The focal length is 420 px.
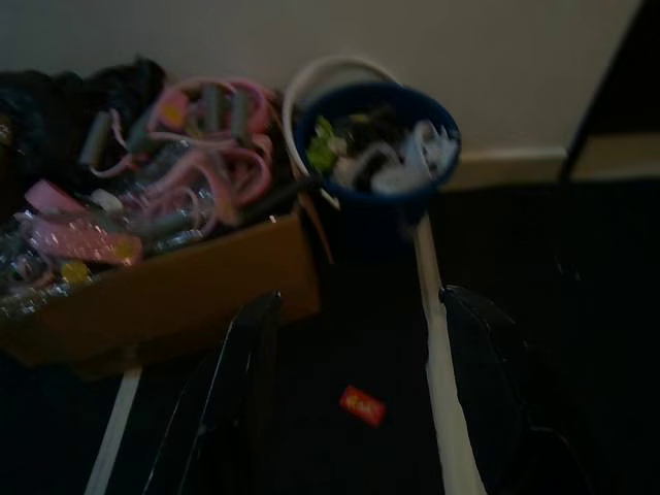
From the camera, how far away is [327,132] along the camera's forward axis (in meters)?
0.790

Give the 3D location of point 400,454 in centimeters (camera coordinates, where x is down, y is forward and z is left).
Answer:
(37.2, 73.3, -12.2)

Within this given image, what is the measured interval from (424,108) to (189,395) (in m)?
0.840

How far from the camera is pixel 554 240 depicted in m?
0.949

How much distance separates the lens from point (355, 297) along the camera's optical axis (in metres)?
0.920

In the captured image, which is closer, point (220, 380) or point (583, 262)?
point (220, 380)

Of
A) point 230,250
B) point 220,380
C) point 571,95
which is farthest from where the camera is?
point 571,95

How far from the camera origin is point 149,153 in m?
0.720

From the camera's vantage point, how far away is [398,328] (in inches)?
34.19

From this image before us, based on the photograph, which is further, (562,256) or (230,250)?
(562,256)

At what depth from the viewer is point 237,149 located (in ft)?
2.308

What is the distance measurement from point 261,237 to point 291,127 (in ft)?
0.723

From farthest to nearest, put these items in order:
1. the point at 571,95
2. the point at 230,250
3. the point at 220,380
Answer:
the point at 571,95
the point at 230,250
the point at 220,380

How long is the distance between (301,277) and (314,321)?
6.32 inches

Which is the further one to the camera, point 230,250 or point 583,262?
point 583,262

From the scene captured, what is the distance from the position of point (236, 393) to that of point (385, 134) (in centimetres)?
79.8

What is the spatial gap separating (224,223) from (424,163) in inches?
14.39

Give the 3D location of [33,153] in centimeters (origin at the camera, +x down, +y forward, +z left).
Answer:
(-15.5, 73.3, 52.1)

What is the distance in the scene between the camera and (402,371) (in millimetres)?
815

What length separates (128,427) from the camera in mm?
811

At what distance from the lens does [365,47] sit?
2.680ft

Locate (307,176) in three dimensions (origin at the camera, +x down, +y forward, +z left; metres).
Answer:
(-0.104, 0.672, 0.037)

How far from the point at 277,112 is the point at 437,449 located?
679 millimetres
